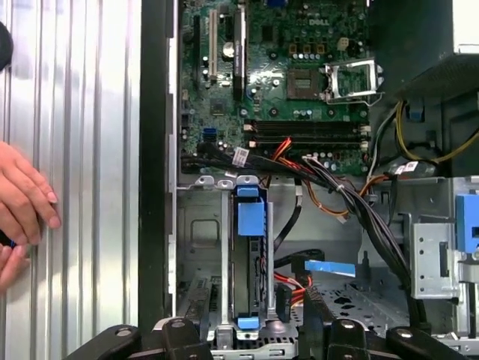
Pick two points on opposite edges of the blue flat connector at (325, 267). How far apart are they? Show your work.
Real size ≈ 3.3 cm
Opposite edges: (305, 266), (355, 270)
Size in pixels = √((355 - 305)² + (270 - 266)²) = 50 px
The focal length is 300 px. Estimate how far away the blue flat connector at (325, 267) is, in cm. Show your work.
Distance = focal length × real size / size in pixels = 300 × 3.3 / 50 = 19.8 cm
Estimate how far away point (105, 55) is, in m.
0.397
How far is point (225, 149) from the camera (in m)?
0.378
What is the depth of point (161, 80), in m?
0.223
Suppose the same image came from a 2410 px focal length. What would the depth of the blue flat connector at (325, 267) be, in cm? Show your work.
Distance = focal length × real size / size in pixels = 2410 × 3.3 / 50 = 159.1 cm
